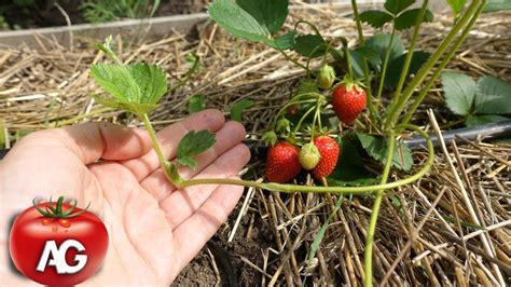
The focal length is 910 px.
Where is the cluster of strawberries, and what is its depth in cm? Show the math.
Location: (320, 145)
Edges: (281, 182), (356, 84)
Span in the image = sqrt((356 - 281)^2 + (182 - 84)^2) = 123 px
Real span ≈ 8.8 cm
Distance = focal length * real span / span in the image = 910 * 8.8 / 123 = 65.1 cm
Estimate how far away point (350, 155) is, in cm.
68.3
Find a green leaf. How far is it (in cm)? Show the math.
Location: (323, 231)
Edges: (307, 264), (342, 195)
Span in the image = sqrt((342 - 307)^2 + (264 - 195)^2) = 77 px
Real span ≈ 5.2 cm
Distance = focal length * real span / span in the image = 910 * 5.2 / 77 = 61.5 cm
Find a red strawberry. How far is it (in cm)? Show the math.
Location: (327, 156)
Edges: (320, 178), (329, 137)
Span in the image = sqrt((329 - 320)^2 + (178 - 137)^2) = 42 px
Real span ≈ 3.0 cm
Distance = focal length * real span / span in the image = 910 * 3.0 / 42 = 65.0 cm
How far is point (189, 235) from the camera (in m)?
0.625
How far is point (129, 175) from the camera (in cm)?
65.0
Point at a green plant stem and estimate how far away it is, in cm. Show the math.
Location: (326, 188)
Edges: (177, 186), (431, 164)
Span in the image = sqrt((431 - 177)^2 + (186 - 164)^2) = 255 px
Real span ≈ 16.7 cm
Distance = focal length * real span / span in the image = 910 * 16.7 / 255 = 59.6 cm
